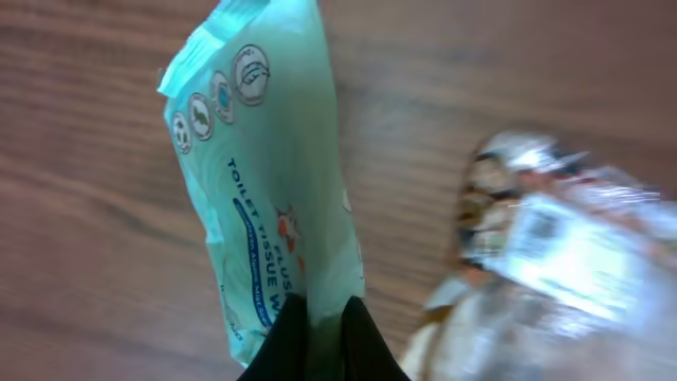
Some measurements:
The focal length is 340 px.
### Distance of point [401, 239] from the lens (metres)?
0.18m.

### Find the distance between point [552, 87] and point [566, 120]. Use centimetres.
2cm.

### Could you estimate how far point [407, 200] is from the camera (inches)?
7in.

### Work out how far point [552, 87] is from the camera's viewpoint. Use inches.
7in.

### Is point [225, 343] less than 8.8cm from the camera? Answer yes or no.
No.

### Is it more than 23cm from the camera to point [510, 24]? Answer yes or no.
No.

